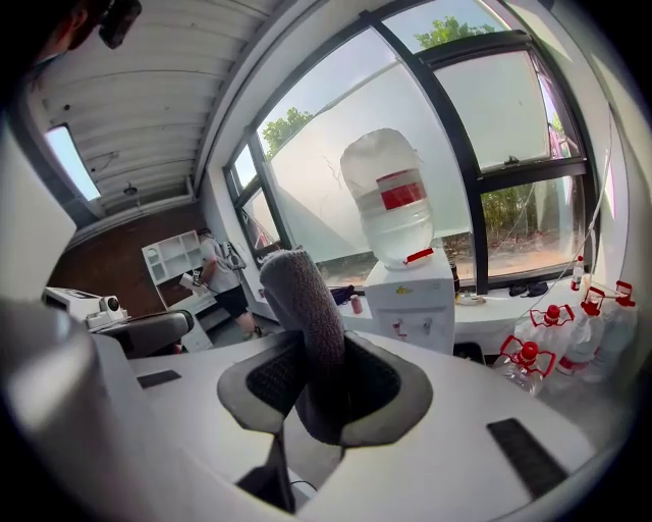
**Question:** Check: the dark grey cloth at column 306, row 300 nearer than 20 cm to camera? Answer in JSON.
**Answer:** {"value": true}

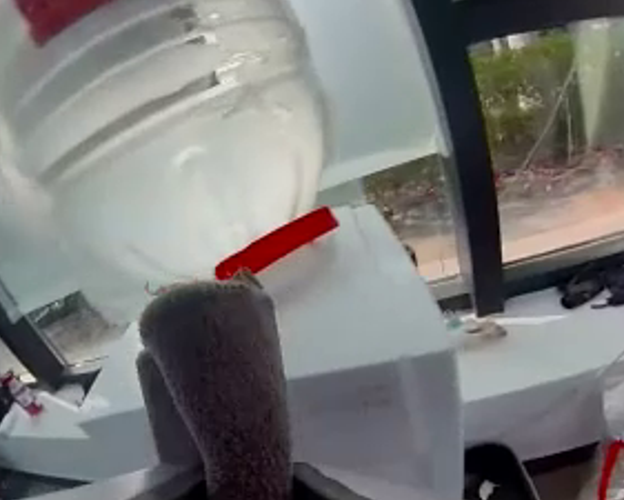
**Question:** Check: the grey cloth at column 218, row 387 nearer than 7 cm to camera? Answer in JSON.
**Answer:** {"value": false}

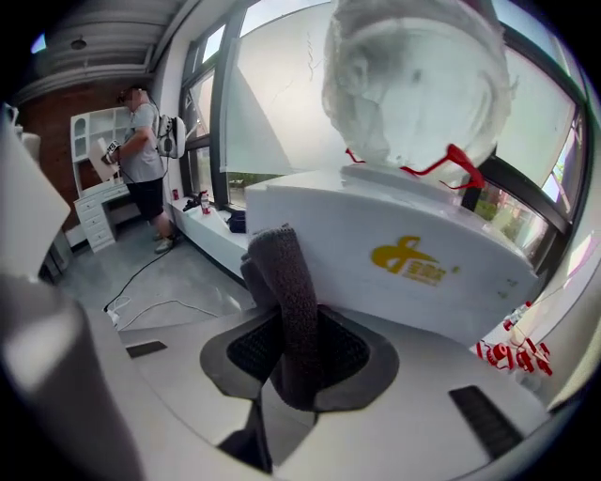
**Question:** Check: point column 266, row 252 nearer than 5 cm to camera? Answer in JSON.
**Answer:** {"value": false}

